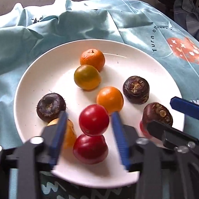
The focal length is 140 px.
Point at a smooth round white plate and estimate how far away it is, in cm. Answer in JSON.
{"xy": [34, 79], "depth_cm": 21.4}
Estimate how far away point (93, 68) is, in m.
0.21
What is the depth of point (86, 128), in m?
0.11
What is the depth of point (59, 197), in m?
0.12
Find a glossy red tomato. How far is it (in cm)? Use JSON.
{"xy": [93, 120], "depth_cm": 10.8}
